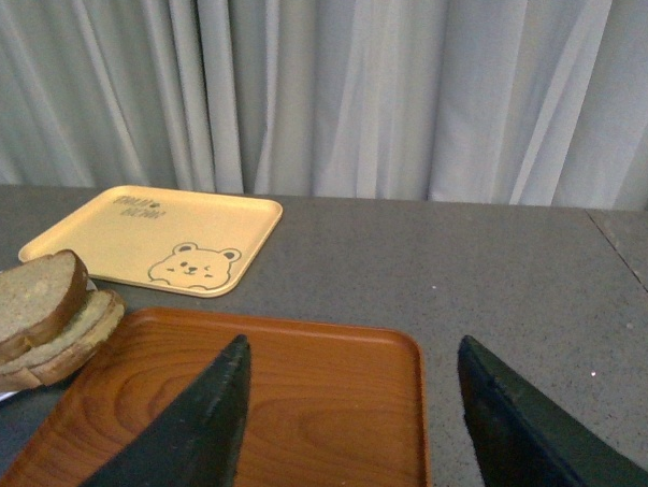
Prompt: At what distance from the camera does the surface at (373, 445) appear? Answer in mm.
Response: 334 mm.

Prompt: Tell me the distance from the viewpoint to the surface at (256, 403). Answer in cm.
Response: 36.8 cm.

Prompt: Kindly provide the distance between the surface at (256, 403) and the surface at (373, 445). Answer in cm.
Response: 10.6 cm.

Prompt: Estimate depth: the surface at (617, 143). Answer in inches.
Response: 22.8 in.

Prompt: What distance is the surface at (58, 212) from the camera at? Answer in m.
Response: 0.679 m.

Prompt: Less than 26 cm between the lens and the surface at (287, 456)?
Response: Nope.

